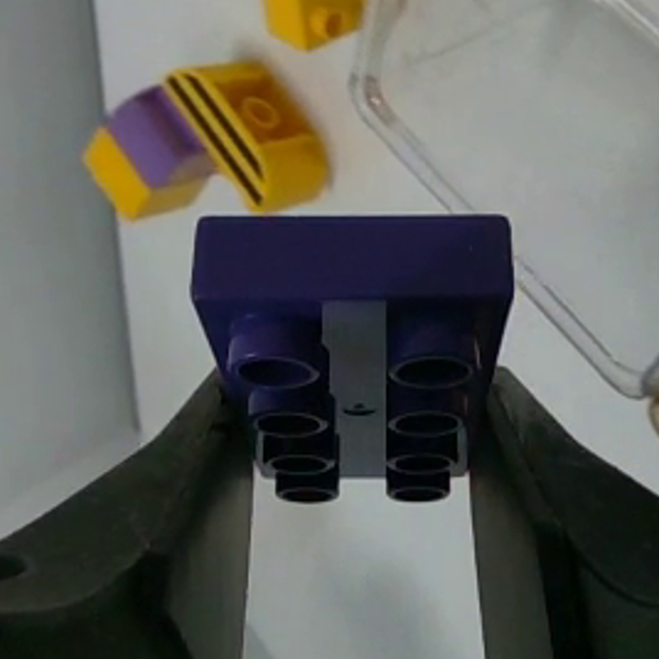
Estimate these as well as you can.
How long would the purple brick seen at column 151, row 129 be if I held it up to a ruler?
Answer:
3.5cm
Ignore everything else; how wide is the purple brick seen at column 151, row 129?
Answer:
2.2cm
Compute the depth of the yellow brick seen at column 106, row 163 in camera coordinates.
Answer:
34.8cm
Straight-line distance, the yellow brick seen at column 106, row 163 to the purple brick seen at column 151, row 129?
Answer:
2.4cm
